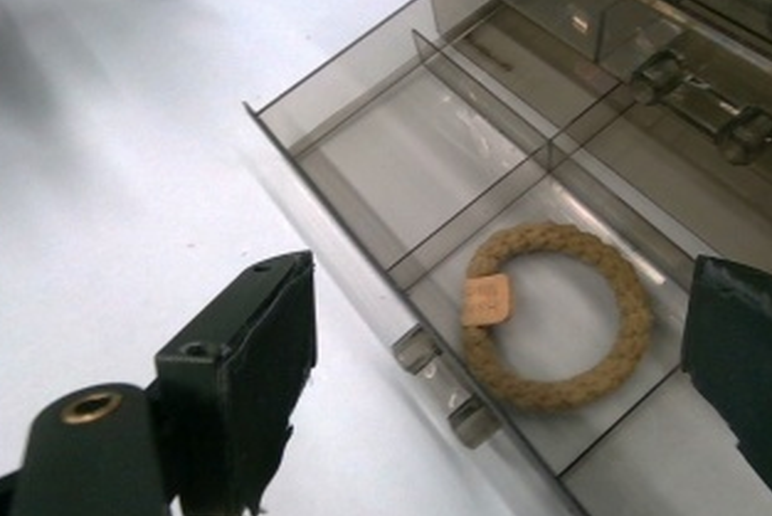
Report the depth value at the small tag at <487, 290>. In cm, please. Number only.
15.6
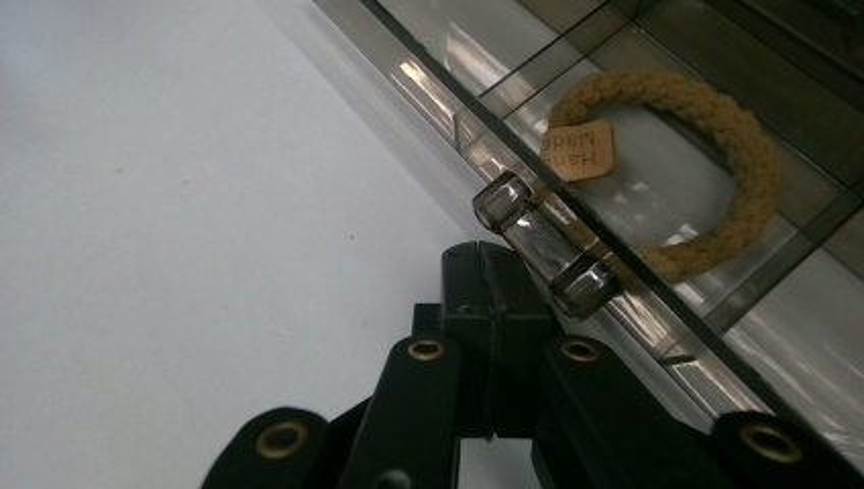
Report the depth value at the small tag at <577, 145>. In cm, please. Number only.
9.3
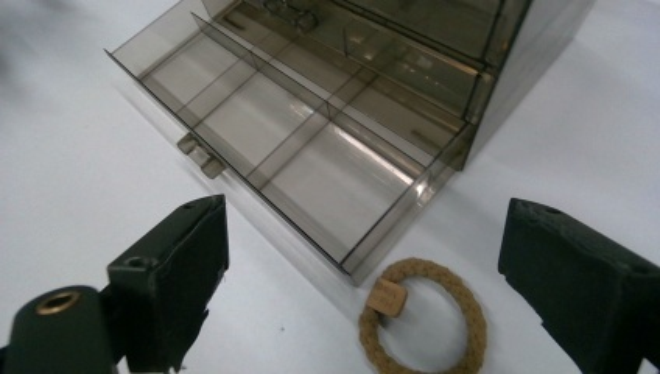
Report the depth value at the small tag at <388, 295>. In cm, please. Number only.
15.1
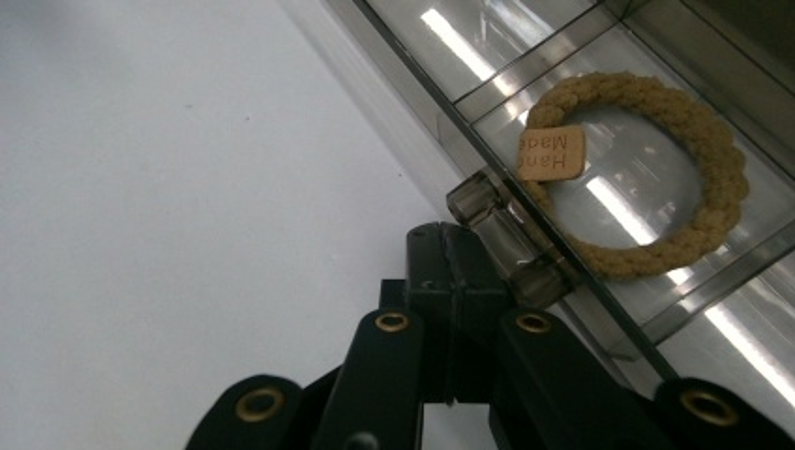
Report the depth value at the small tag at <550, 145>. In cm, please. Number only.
10.4
